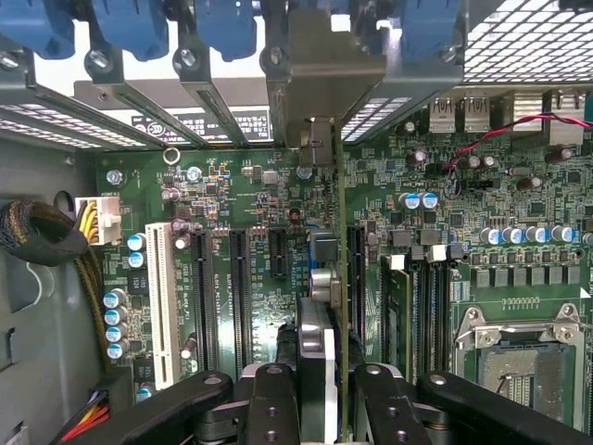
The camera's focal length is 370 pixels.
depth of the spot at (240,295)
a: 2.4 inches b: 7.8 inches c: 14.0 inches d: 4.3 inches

b: 7.8 inches

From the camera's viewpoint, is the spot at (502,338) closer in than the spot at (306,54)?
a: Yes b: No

b: No

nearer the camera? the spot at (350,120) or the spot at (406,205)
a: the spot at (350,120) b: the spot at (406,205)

a: the spot at (350,120)

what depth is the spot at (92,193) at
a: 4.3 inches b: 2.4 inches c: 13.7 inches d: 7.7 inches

d: 7.7 inches

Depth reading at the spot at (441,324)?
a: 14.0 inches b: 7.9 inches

b: 7.9 inches

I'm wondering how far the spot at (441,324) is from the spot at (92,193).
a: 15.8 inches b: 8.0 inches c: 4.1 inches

b: 8.0 inches

